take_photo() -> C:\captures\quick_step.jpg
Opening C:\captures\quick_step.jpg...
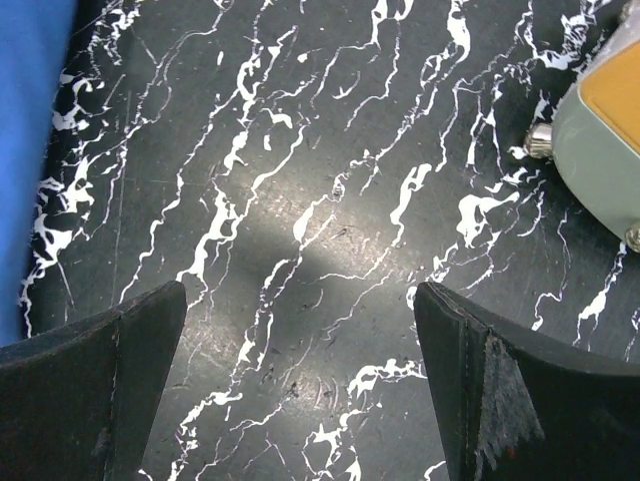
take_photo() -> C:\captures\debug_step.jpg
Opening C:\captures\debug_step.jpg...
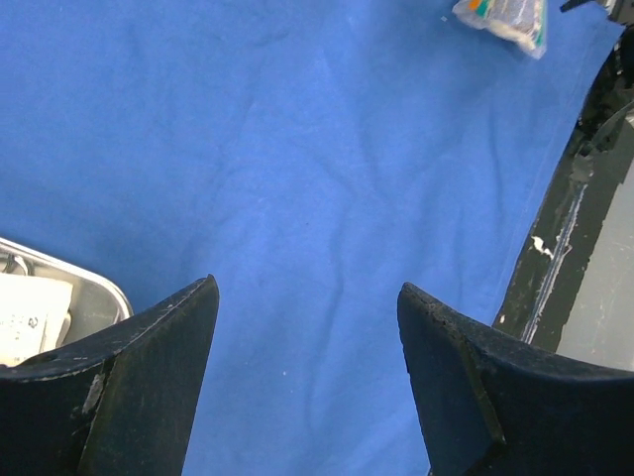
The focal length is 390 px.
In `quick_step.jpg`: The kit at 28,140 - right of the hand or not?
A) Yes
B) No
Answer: B)
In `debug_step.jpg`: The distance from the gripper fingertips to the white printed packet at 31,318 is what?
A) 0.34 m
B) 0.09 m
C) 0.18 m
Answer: C)
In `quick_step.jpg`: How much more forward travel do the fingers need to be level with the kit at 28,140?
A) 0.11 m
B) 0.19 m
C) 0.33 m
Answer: A)
